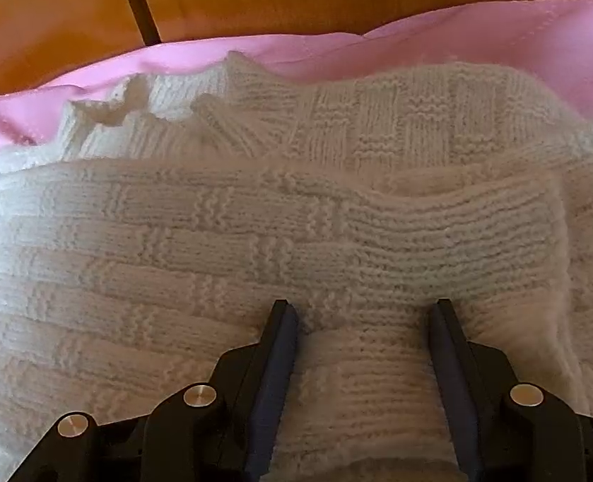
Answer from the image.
The image puts the spot at pixel column 181, row 120 at a depth of 19.0 cm.
The spot at pixel column 198, row 119 appears at a camera distance of 18.7 cm.
The distance between the camera and the spot at pixel column 409, row 447 comes out to 9.2 cm.
From the camera's viewpoint, the closer of the spot at pixel column 562, row 13 and the spot at pixel column 189, row 194 is the spot at pixel column 189, row 194.
